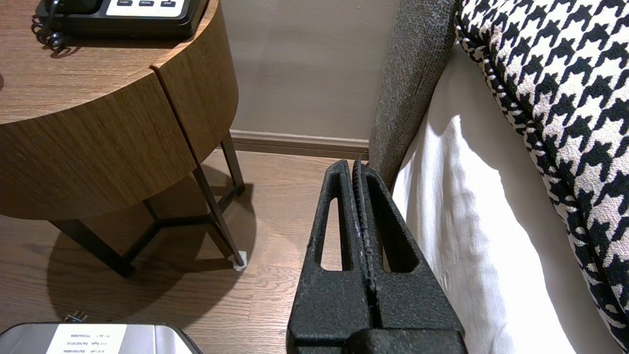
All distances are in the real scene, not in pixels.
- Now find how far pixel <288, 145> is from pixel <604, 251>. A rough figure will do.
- My estimate is 84 centimeters.
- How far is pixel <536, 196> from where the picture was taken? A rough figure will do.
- The camera is 23 centimeters from pixel <536, 196>.
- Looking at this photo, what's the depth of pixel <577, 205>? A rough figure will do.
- About 18 centimeters from the camera.
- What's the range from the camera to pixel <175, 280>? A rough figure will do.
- I'd say 74 centimeters.
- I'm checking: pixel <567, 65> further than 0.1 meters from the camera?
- yes
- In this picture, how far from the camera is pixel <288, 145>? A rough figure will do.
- 96 centimeters from the camera.
